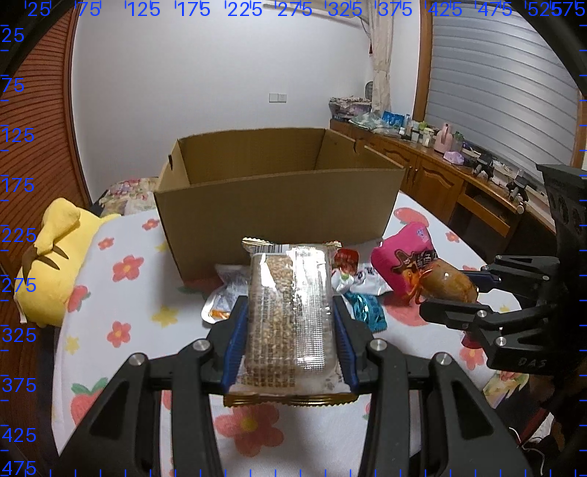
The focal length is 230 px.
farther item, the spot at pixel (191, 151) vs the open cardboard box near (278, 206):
The spot at pixel (191, 151)
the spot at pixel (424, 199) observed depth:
1303 millimetres
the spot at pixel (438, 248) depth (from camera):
336 millimetres
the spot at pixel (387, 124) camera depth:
1668 millimetres
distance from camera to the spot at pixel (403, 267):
141 millimetres
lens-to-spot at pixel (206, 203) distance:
201 millimetres
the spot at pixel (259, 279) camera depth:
115 millimetres
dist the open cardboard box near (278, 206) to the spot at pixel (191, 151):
252 millimetres
